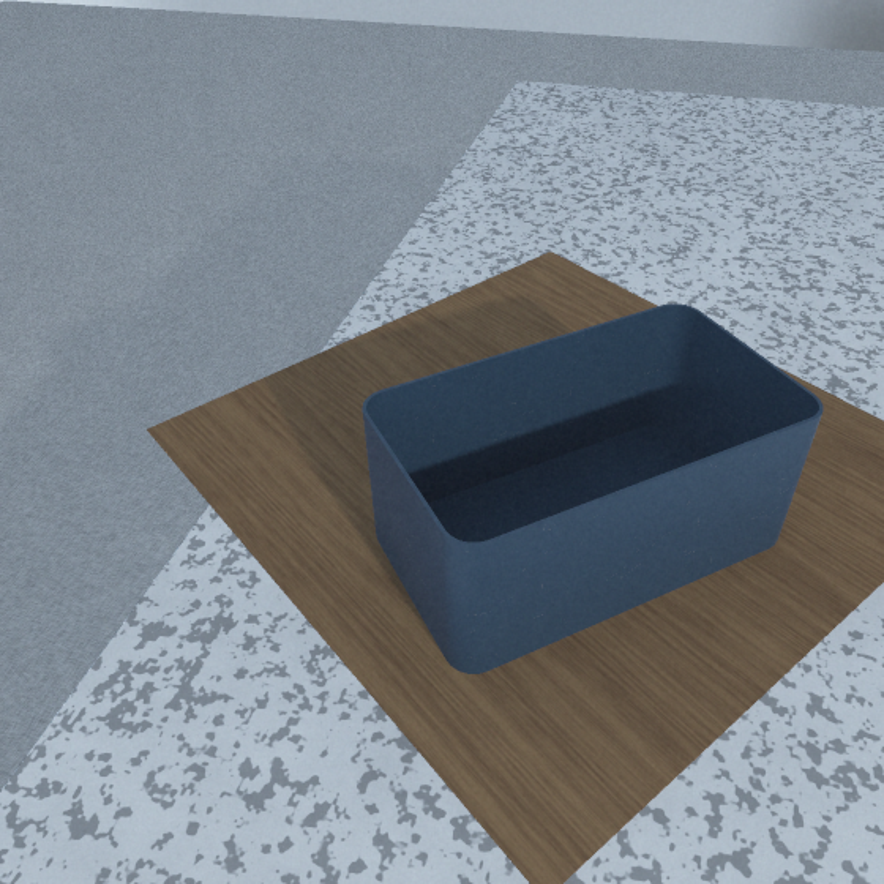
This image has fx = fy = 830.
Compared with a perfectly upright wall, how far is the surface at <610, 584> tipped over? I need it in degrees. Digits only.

0

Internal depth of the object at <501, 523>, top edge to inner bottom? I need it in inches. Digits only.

3.8

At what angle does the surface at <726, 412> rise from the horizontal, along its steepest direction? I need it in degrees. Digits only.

90

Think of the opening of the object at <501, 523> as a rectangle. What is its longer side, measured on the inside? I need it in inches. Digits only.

8.5

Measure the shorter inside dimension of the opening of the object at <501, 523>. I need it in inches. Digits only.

4.8

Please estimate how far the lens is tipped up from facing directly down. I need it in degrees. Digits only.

49

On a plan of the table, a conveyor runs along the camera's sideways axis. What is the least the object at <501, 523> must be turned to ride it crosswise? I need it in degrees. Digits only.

66

